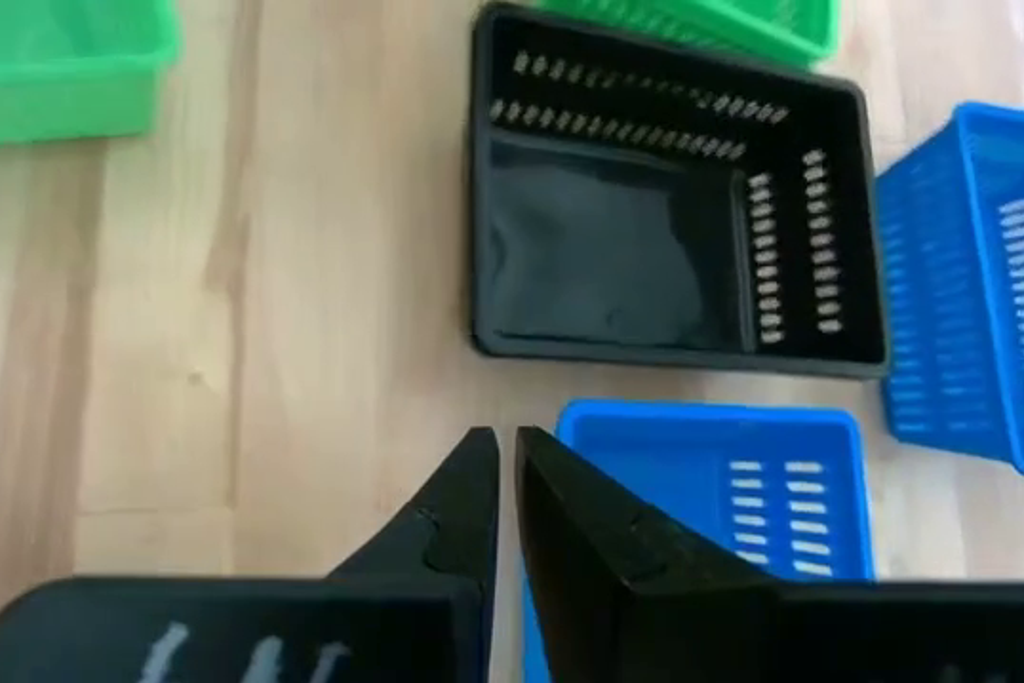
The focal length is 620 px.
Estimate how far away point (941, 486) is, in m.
0.286
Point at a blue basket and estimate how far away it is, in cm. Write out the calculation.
Position in the image: (964, 193)
Opposite edges: (964, 105), (964, 451)
Size in the image = 451 - 105 = 346 px
Physical size ~ 14.1 cm
Depth = focal length * physical size / size in the image = 620 * 14.1 / 346 = 25.3 cm
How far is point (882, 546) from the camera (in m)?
0.271
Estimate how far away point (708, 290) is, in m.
0.259
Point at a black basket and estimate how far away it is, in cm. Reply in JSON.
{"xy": [676, 240], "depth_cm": 25.9}
